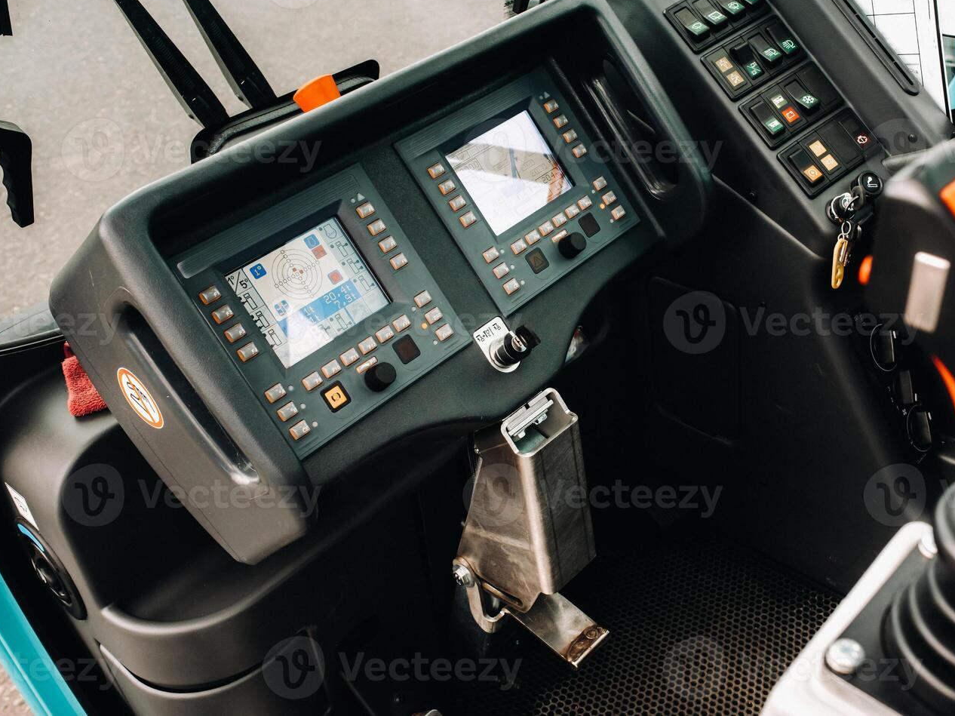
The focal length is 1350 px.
Before the grasp: does the control panel at column 322, row 307 fit within a 90 millimetres grip aperture? Answer yes or no.
No

I'm curious how wide the screen bezel at column 309, row 302 is. Measure in mm.
~108 millimetres

How far does the camera sit from the foot pedal at column 529, row 527, in mm?
~1185 millimetres

